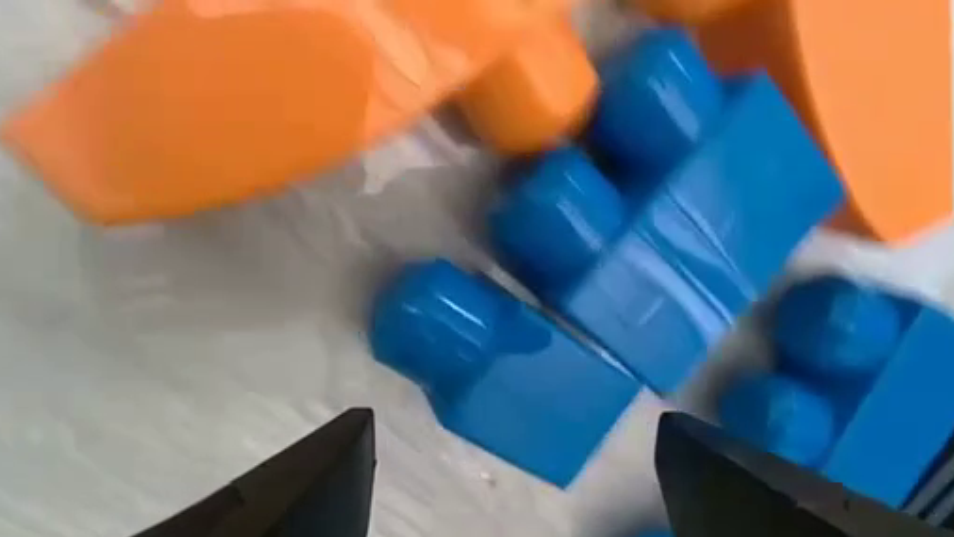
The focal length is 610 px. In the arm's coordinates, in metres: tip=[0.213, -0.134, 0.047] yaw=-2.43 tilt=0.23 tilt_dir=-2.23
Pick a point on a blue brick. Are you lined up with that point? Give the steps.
Blue brick: at (504, 379)
Spot straight below the gripper: (487, 391)
Error right in the picture: about 0.004 m
Error up in the picture: about 0.002 m
Picture right, in the arm's axes = (cos(yaw), sin(yaw)) = (cos(-2.43), sin(-2.43)) = (-0.757, -0.653)
Picture up, in the arm's axes = (-sin(yaw), cos(yaw)) = (0.653, -0.757)
Move = error right * picture right + error up * picture up = 0.004 * (-0.757, -0.653) + 0.002 * (0.653, -0.757) = (-0.002, -0.004) m
New position = tip + move = (0.213, -0.134) + (-0.002, -0.004) = (0.211, -0.138) m
Length of the move = sqrt((-0.002)^2 + (-0.004)^2) = 0.004 m
Lined up (within 0.02 m)? 0.004 < 0.02, so yes
